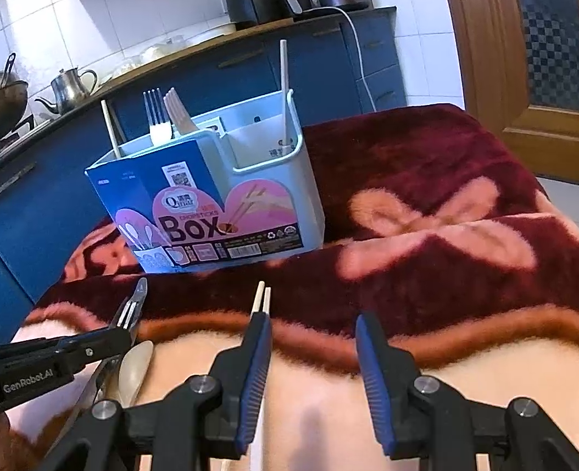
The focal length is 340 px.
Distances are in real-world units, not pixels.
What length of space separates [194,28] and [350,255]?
133.6 centimetres

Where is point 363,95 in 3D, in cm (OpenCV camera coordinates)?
(28.5, -54.8, 121.4)

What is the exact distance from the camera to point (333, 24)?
1002 mm

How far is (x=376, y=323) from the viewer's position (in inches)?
4.26

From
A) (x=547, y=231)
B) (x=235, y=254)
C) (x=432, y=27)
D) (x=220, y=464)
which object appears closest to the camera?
(x=220, y=464)

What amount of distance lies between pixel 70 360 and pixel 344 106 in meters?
1.168

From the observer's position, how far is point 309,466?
0.421 feet

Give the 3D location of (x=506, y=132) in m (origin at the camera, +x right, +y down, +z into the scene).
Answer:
(0.908, -0.439, 1.162)

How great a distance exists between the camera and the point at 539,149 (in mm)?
1086

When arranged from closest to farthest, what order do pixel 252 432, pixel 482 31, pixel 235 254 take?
pixel 252 432 < pixel 235 254 < pixel 482 31

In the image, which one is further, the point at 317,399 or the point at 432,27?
the point at 432,27

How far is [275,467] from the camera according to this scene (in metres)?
0.132

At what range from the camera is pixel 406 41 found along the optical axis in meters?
1.266

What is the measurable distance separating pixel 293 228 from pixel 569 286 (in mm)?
202

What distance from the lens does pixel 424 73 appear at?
1.309 metres

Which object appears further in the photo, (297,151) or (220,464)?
(297,151)

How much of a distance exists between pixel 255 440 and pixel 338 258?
14.2 cm

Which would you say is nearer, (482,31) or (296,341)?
(296,341)

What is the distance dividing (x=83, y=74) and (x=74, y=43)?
0.160 metres

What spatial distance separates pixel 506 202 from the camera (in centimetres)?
25.1

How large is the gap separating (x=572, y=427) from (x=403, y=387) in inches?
4.28

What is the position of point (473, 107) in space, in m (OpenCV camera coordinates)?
(0.784, -0.553, 1.218)

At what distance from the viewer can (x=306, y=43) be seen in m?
0.951
